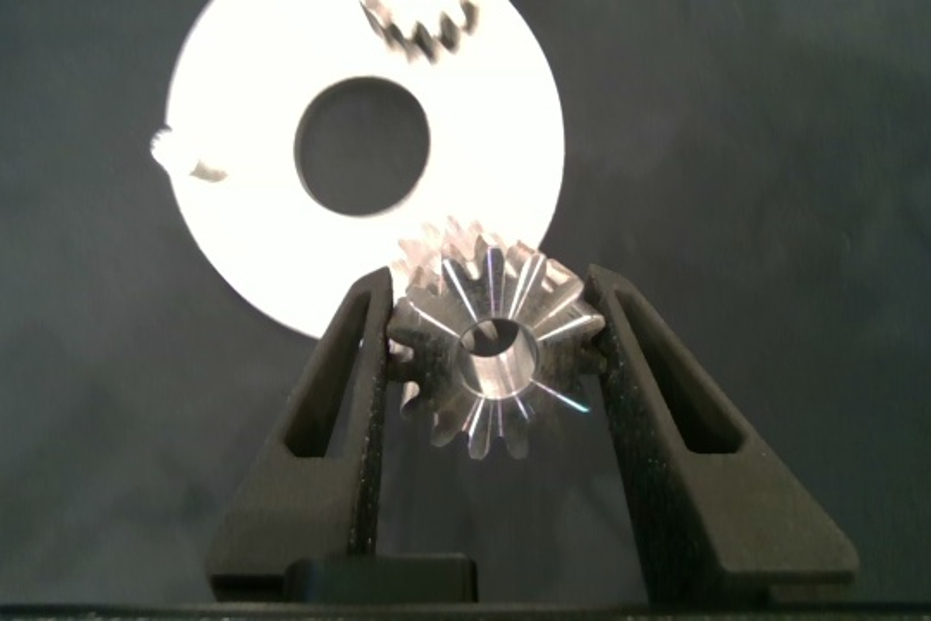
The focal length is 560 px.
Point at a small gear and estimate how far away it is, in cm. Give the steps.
Position in the image: (464, 363)
Edge pixels: (457, 433), (522, 246)
Size in pixels = sqrt((522 - 457)^2 + (433 - 246)^2) = 198 px
Actual size: about 3.9 cm
Depth = focal length * actual size / size in pixels = 560 * 3.9 / 198 = 11.0 cm
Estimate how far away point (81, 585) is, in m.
0.23
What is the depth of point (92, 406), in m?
0.22
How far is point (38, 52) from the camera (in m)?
0.20
